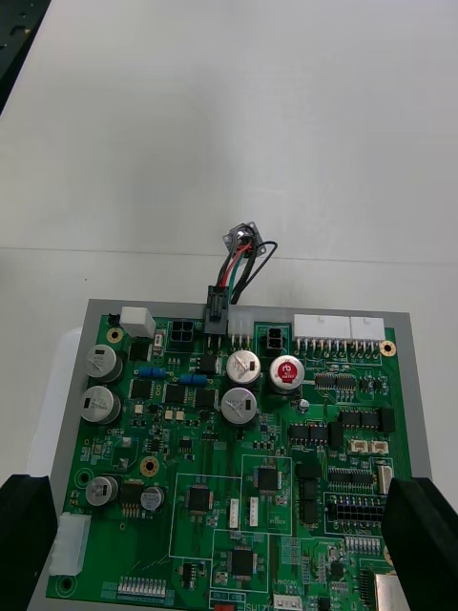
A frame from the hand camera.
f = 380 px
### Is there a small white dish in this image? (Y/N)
N

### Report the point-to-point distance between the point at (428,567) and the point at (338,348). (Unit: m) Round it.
0.14 m

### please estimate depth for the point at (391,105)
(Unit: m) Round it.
0.49 m

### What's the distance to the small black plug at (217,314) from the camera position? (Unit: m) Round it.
0.21 m

